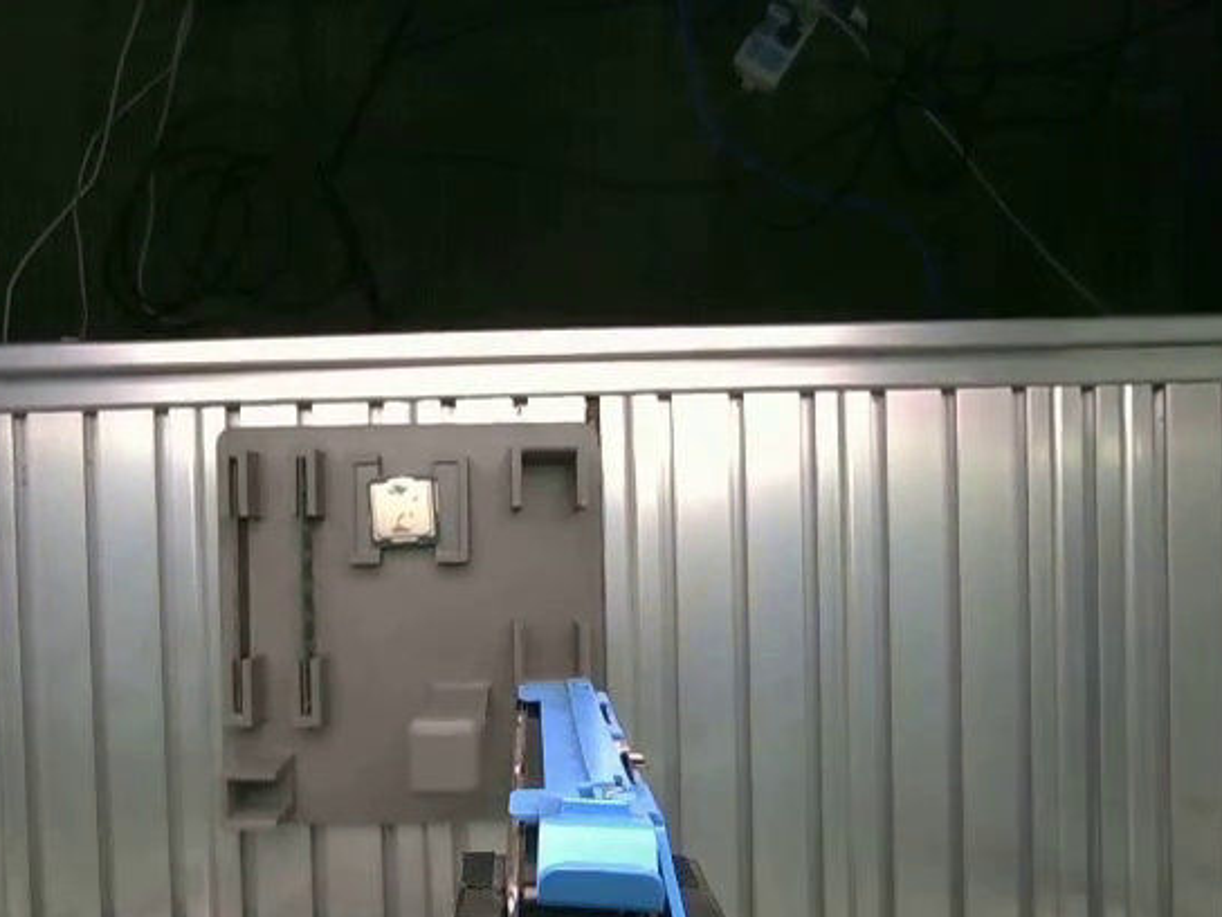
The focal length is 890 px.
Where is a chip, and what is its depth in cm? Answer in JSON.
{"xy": [398, 513], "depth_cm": 47.3}
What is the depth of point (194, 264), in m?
1.315
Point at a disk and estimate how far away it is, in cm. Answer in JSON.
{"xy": [589, 839], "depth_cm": 12.9}
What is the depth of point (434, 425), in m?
0.486
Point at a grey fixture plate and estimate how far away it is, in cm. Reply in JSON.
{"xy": [405, 632], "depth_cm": 48.5}
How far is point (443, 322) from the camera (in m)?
1.320
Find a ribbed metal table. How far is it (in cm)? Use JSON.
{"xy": [888, 677], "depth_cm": 49.8}
